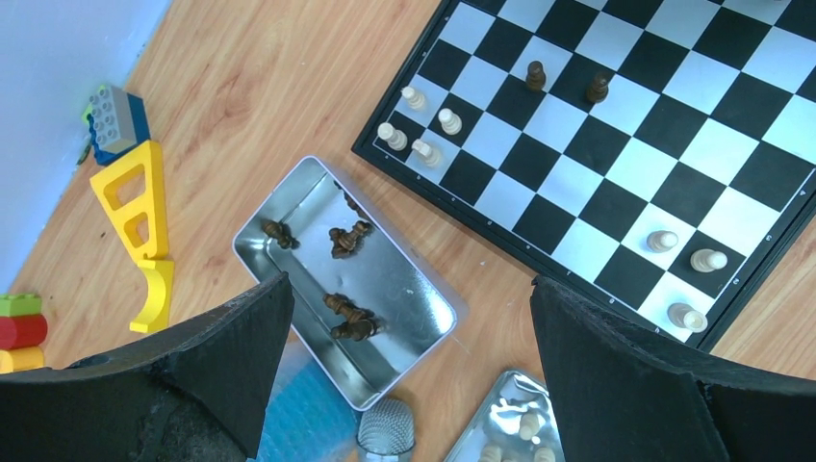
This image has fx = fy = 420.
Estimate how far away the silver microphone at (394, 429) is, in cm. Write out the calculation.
Real size ≈ 4.3 cm
Edges: (359, 429), (413, 429)
Apparent size = 413 − 359 = 54 px
Distance = focal length × real size / apparent size = 420 × 4.3 / 54 = 33.4 cm
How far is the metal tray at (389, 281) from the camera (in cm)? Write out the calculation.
Real size ≈ 19.7 cm
Edges: (265, 199), (416, 363)
Apparent size = √((416 − 265)² + (363 − 199)²) = 223 px
Distance = focal length × real size / apparent size = 420 × 19.7 / 223 = 37.1 cm
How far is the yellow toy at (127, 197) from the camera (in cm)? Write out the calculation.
Real size ≈ 11.7 cm
Edges: (125, 155), (132, 258)
Apparent size = √((132 − 125)² + (258 − 155)²) = 103 px
Distance = focal length × real size / apparent size = 420 × 11.7 / 103 = 47.7 cm
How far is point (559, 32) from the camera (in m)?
0.33
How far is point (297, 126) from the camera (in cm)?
41.7
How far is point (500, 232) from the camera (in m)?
0.33
